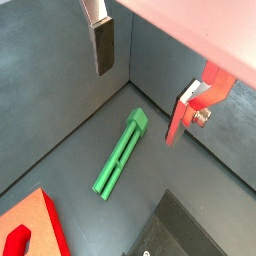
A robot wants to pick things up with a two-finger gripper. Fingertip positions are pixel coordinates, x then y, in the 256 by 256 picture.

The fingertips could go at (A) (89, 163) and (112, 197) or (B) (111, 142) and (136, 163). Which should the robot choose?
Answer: B

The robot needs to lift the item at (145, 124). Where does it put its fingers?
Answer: [[113, 147], [132, 162]]

